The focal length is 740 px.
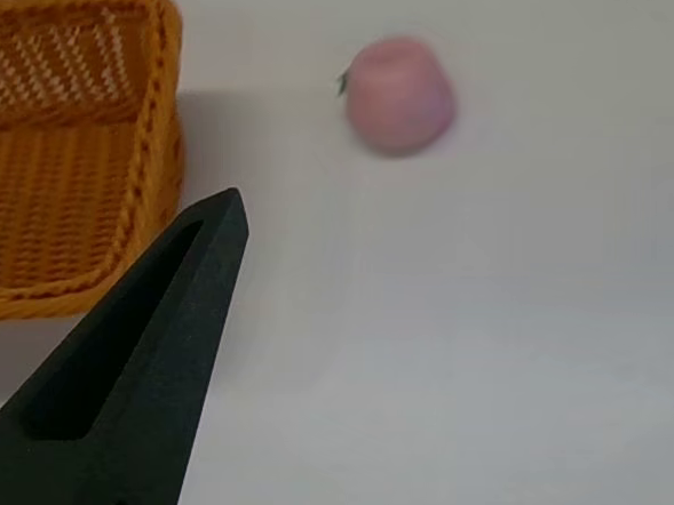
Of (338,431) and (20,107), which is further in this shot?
(20,107)

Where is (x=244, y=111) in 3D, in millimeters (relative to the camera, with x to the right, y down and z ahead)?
(-57, -90, 485)

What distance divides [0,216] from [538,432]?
1.127 ft

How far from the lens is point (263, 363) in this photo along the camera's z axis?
16.15 inches

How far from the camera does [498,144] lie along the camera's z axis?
1.417 ft

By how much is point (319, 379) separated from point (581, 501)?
14.7 centimetres

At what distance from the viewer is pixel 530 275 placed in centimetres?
39.4

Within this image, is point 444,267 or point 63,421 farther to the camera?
point 444,267

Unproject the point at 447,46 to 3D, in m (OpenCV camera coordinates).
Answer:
(0.073, -0.134, 0.470)

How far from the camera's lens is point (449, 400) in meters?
0.378

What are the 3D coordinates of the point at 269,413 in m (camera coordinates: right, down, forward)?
(-0.033, 0.084, 0.398)

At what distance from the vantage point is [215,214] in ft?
0.391

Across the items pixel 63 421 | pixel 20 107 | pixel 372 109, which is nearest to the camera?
pixel 63 421

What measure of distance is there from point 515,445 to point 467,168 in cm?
16.2

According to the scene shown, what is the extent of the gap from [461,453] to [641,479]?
0.088 meters

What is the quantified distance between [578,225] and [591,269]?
27 millimetres

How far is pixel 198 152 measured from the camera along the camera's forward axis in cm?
47.9

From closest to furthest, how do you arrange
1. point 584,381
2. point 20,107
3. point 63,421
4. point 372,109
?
point 63,421, point 584,381, point 372,109, point 20,107

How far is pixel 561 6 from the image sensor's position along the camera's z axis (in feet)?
1.520

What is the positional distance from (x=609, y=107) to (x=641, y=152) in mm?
36

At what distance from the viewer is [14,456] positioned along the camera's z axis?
8.0 centimetres

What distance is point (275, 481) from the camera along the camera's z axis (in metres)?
0.383
